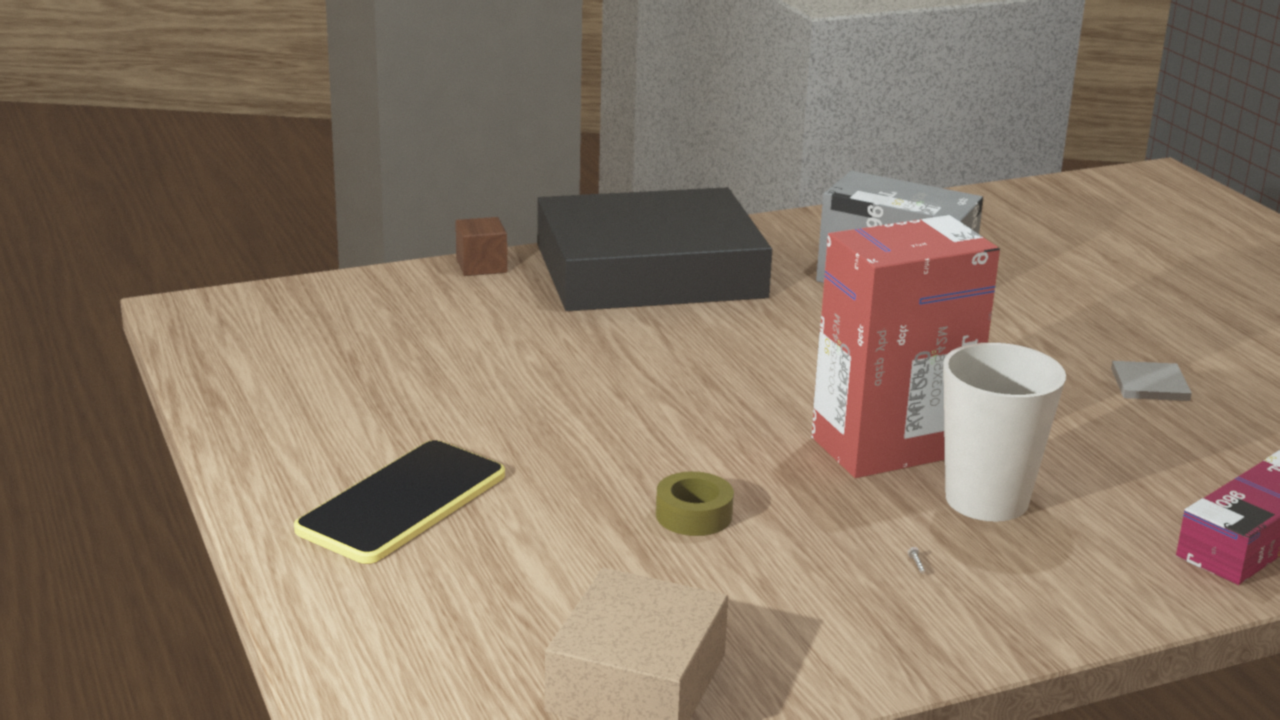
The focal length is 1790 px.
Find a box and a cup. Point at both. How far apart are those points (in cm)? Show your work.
Box: at (896, 338), depth ≈ 118.7 cm
Cup: at (997, 426), depth ≈ 114.0 cm
Offset in the image plane ≈ 8.1 cm
Depth offset = 118.7 − 114.0 = 4.7 cm
Distance = √(offset in the image plane² + depth offset²) = √(8.1² + 4.7²) = 9.4 cm
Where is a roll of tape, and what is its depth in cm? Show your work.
Pixel: (694, 503)
Opposite edges: (656, 503), (732, 503)
Size in pixels = 732 − 656 = 76 px
Actual size ≈ 4.9 cm
Depth = focal length × actual size ÷ size in pixels = 1790 × 4.9 ÷ 76 = 115.4 cm
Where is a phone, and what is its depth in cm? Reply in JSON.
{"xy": [399, 501], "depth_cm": 116.6}
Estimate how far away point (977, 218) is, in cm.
148.8
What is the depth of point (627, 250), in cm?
145.4
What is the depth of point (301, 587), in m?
1.09
